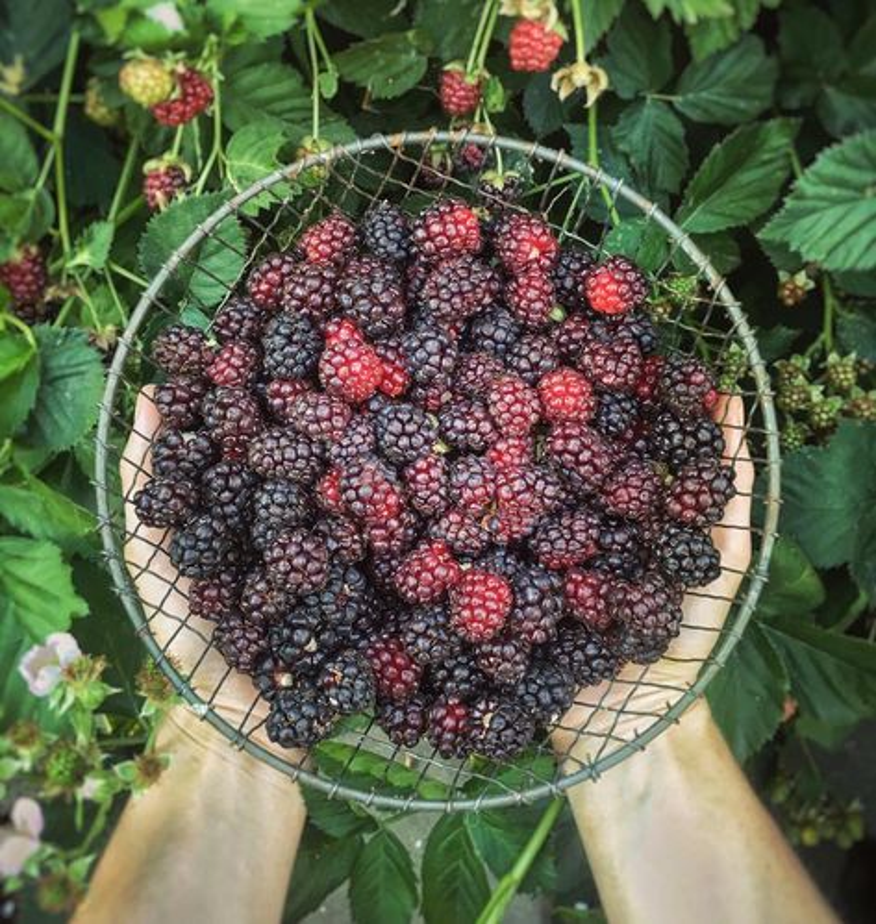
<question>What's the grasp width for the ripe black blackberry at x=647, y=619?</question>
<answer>The ripe black blackberry at x=647, y=619: about 2.2 cm.</answer>
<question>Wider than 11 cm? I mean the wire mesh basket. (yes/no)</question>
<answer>Yes.</answer>
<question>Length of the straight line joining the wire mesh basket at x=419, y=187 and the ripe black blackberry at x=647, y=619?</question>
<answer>Best guess: 20.3 cm.</answer>
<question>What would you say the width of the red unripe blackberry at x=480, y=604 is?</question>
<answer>Approximately 2.0 cm.</answer>
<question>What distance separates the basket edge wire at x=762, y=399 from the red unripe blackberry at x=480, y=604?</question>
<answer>I'd say 12.8 cm.</answer>
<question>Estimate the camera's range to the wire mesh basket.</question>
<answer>The wire mesh basket sits about 64.2 cm away.</answer>
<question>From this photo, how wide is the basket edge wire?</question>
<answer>I'd say 24.0 cm.</answer>
